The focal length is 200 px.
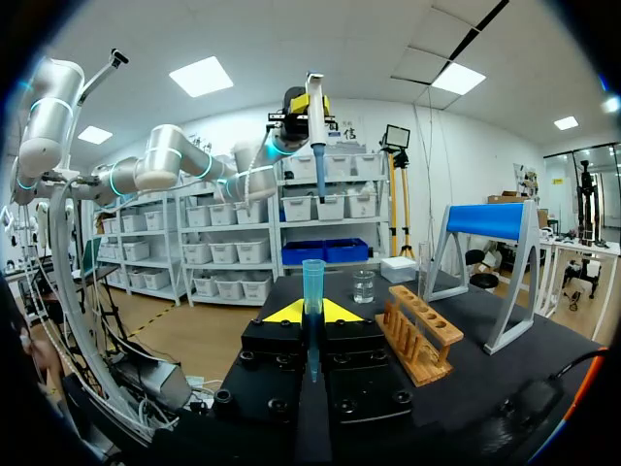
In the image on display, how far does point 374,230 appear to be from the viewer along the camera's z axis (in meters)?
2.519

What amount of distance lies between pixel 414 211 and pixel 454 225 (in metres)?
2.281

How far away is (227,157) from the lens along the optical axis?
2.026 meters

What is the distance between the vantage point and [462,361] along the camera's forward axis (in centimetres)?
22.4

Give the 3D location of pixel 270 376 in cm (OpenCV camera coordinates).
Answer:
(-1.7, 5.7, 6.1)

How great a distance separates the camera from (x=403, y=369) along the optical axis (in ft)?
0.845

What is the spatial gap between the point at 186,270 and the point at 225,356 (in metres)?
1.316

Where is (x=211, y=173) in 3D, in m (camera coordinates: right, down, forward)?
(-0.387, -0.200, 0.679)

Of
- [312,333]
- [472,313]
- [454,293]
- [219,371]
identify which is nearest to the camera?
[312,333]

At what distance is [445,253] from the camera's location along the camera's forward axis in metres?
2.511

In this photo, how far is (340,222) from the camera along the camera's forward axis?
76.66 inches

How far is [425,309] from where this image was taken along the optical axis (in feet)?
1.006

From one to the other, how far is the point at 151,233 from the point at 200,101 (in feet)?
6.017

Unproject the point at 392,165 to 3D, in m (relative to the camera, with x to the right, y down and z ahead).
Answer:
(0.764, -0.599, 1.846)

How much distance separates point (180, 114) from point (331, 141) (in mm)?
2273

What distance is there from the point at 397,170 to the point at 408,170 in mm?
196

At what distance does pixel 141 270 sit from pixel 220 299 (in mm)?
1557

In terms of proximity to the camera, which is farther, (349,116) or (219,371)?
(349,116)

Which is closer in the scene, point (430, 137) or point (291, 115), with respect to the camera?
point (291, 115)

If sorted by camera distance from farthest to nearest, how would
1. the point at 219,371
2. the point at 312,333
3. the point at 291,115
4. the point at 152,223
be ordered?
the point at 152,223 > the point at 219,371 > the point at 291,115 > the point at 312,333

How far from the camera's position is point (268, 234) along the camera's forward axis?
247.6 centimetres

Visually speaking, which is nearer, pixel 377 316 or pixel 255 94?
pixel 377 316

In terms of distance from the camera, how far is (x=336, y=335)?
7.7 centimetres
